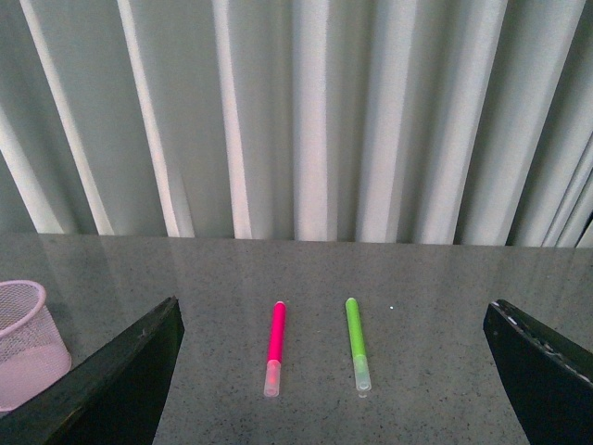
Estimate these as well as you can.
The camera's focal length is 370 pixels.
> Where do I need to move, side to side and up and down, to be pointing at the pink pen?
The move is 33 mm left and 264 mm down.
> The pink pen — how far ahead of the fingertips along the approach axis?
About 241 mm.
